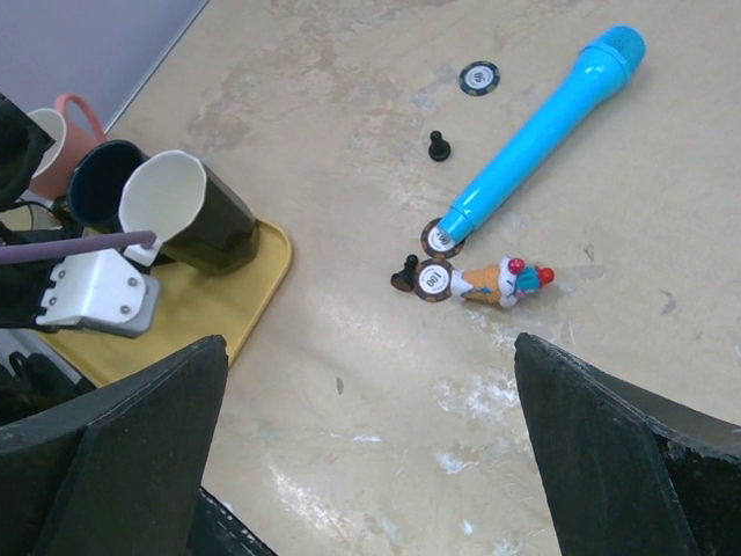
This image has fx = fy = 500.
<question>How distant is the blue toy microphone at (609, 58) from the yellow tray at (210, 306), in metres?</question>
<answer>0.421 metres</answer>
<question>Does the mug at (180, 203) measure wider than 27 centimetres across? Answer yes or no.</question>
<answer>no</answer>
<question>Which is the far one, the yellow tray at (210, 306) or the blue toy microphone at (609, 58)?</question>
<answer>the yellow tray</answer>
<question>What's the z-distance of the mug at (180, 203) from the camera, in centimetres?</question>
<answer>41.3 centimetres</answer>
